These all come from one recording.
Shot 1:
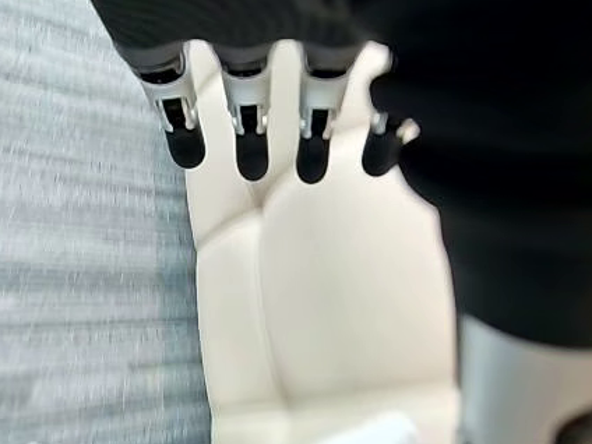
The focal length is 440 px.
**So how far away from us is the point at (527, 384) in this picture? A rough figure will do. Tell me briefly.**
7 cm or so.

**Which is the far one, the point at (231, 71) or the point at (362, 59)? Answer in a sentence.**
The point at (362, 59) lies farther out.

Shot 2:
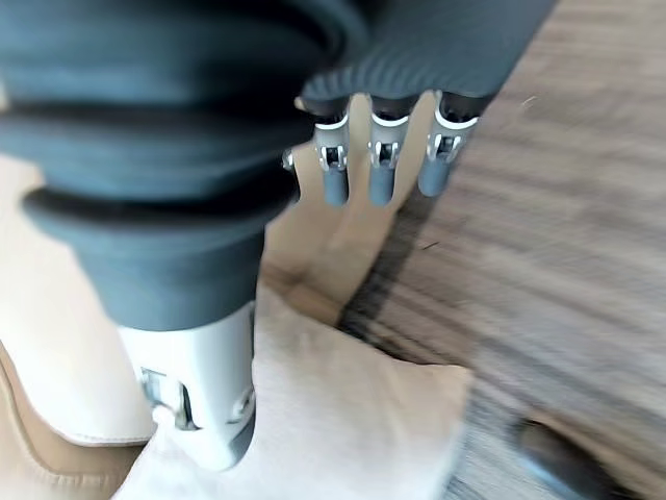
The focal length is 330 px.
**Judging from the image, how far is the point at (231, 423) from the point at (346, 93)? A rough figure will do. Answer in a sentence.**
It comes to 9 cm.

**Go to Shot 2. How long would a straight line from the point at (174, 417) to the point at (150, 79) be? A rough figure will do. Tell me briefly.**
7 cm or so.

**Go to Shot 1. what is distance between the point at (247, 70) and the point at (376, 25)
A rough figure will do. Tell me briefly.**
Somewhere around 9 cm.

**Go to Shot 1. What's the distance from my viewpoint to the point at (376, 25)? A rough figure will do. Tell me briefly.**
Close to 6 cm.

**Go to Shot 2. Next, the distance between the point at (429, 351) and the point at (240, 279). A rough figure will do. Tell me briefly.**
Close to 47 cm.

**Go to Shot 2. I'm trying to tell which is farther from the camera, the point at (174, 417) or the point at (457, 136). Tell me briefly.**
Farther: the point at (457, 136)

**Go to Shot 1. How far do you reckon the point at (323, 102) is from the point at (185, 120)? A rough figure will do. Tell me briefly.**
Straight line: 5 cm.

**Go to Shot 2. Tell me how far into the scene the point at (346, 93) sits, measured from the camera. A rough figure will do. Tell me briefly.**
Somewhere near 8 cm.

